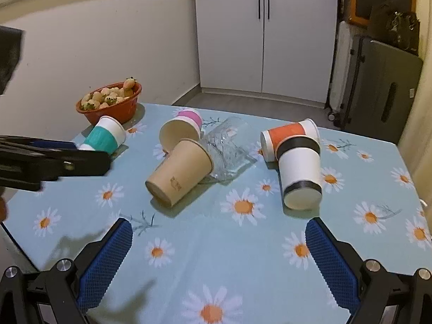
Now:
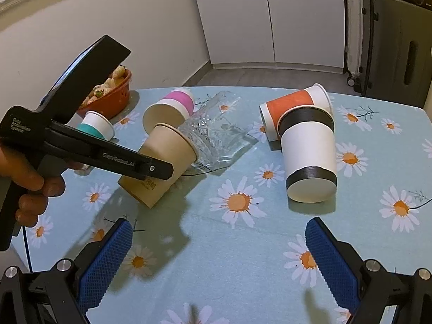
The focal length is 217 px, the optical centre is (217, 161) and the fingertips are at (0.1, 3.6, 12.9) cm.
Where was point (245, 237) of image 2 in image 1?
[250, 233]
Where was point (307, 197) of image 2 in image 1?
[299, 204]
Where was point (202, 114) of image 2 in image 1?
[216, 134]
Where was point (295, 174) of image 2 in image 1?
[292, 185]
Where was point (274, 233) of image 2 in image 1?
[273, 231]
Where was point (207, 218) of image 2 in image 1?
[218, 218]
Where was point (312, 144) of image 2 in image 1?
[305, 165]
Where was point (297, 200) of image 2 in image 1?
[290, 207]
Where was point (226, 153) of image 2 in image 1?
[232, 168]
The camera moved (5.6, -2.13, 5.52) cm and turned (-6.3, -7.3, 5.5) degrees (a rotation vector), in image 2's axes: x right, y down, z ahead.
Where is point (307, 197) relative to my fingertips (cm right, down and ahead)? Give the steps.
Same point in image 1: (299, 204)
Lens distortion: small
With the camera's turn undone = (299, 204) rotated by (6.3, 7.3, -5.5) degrees = (334, 172)
Disparity in x = 334 - 307 = 27 px
Pixels from centre = 334 - 217 = 117 px
Depth = (focal length × move right - pixels from centre × move ahead) / disparity = (217 × 5.6 - 117 × 5.52) / 27 = (1215.2 - 645.84) / 27 = 569.36 / 27 = 21.1 cm
Right of the camera ≈ 9.5 cm
Down from the camera ≈ 3.8 cm
Offset = (right, down, depth) - fingertips = (9.5, 3.8, 21.1) - (0.1, 3.6, 12.9) = (9.4, 0.2, 8.2) cm
Between the fingers? no
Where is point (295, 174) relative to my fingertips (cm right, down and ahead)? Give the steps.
Same point in image 1: (292, 185)
Lens distortion: small
With the camera's turn undone = (292, 185) rotated by (6.3, 7.3, -5.5) degrees = (325, 153)
Disparity in x = 325 - 295 = 30 px
Pixels from centre = 325 - 217 = 108 px
Depth = (focal length × move right - pixels from centre × move ahead) / disparity = (217 × 5.6 - 108 × 5.52) / 30 = (1215.2 - 596.16) / 30 = 619.04 / 30 = 20.6 cm
Right of the camera ≈ 7.8 cm
Down from the camera ≈ 1.3 cm
Offset = (right, down, depth) - fingertips = (7.8, 1.3, 20.6) - (0.1, 3.6, 12.9) = (7.7, -2.3, 7.7) cm
Between the fingers? no
